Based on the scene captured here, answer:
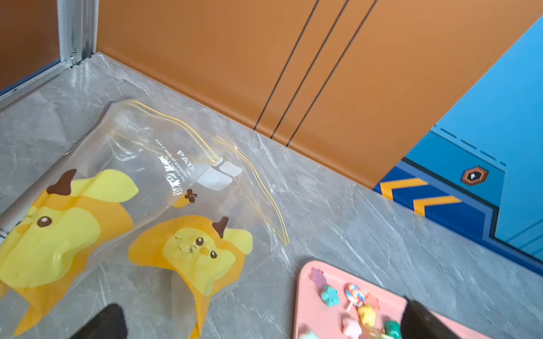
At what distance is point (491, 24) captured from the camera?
394 millimetres

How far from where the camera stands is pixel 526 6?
0.38 meters

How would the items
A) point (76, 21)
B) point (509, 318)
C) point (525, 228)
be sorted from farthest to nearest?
point (525, 228), point (509, 318), point (76, 21)

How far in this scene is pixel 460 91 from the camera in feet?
1.50

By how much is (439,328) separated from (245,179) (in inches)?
14.21

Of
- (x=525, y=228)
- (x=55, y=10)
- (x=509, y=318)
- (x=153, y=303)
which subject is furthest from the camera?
(x=525, y=228)

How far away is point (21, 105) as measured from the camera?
343 millimetres

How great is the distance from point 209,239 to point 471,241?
58.8 centimetres

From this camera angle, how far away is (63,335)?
0.760 ft

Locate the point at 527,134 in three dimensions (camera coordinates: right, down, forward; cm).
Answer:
(43.0, -5.6, 48.6)

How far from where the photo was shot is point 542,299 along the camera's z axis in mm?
588

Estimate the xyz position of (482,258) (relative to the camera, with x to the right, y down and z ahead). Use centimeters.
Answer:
(42.2, 16.5, 58.8)

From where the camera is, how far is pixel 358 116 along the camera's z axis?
50.8cm

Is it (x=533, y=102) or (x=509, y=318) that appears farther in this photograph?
(x=509, y=318)

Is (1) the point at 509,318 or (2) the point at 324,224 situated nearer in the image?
(2) the point at 324,224

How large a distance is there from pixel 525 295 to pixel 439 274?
0.23m

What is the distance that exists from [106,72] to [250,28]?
0.24m

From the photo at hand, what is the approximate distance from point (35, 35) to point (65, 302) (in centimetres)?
35.6

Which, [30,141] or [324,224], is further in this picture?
[324,224]

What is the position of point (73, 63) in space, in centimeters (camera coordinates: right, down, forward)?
(-33.8, -17.0, 46.9)

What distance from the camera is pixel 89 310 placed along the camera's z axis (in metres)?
0.25

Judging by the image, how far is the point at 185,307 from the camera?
28.5 centimetres

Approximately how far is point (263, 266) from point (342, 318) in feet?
0.36
